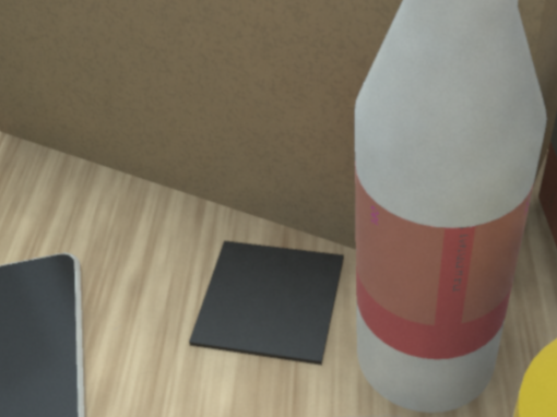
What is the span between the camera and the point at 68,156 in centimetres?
46.1

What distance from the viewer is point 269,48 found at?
13.02 inches

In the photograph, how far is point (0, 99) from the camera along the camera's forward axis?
456 mm

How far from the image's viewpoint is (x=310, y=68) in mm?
328

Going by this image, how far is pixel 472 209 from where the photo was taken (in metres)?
0.246

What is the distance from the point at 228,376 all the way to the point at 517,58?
0.195 metres

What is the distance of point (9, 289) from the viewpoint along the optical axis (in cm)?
38.6

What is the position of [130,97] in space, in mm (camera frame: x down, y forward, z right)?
(-55, 398, -74)

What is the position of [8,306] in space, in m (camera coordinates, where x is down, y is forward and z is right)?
(0.046, 0.379, -0.127)

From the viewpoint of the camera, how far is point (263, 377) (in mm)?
353

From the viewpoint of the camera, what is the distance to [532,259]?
386mm

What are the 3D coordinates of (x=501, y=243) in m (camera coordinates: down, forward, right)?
(0.012, 0.265, 0.074)

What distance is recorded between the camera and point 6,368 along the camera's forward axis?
35.6 centimetres
